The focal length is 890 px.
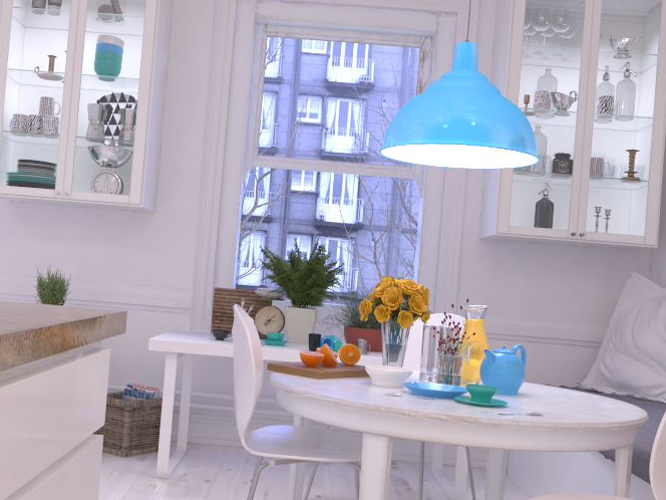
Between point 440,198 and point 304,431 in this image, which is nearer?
point 304,431

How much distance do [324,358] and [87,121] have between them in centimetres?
223

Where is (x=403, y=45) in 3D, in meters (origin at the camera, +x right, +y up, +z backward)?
(0.40, 1.16, -5.11)

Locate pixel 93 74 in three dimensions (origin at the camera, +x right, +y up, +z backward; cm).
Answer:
(-123, 90, -451)

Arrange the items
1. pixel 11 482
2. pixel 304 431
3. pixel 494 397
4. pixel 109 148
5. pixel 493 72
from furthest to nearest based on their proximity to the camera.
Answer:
pixel 493 72, pixel 109 148, pixel 304 431, pixel 494 397, pixel 11 482

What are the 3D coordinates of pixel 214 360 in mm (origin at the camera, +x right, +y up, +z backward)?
(-657, -612, -4879)

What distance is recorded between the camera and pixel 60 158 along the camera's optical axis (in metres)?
4.49

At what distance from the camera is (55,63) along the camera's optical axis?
4505mm

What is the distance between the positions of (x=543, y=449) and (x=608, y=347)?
103 inches

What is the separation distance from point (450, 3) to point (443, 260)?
1.42 meters

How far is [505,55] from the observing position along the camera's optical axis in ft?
15.3

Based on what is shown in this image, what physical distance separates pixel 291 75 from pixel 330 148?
471mm

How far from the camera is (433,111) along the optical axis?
2.99 m

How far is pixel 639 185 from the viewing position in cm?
459

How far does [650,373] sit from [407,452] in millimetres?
1323

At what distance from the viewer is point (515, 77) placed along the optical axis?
4.59 m

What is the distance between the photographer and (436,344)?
3035 millimetres

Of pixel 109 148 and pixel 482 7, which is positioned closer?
pixel 109 148

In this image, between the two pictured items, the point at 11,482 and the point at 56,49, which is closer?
the point at 11,482

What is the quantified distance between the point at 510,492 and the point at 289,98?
2.43 m

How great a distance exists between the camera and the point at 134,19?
4524 millimetres

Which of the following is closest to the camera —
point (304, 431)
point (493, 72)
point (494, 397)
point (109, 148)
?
point (494, 397)

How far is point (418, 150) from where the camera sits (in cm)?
343
